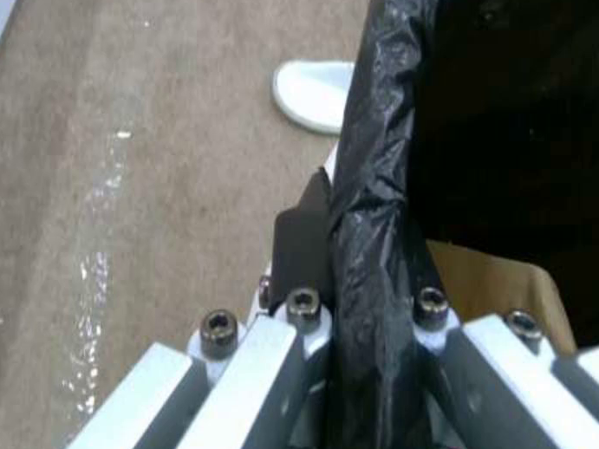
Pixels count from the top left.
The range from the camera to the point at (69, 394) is 0.477 metres.
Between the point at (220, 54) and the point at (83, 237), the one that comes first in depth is the point at (83, 237).
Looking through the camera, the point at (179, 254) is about 0.553 metres away.
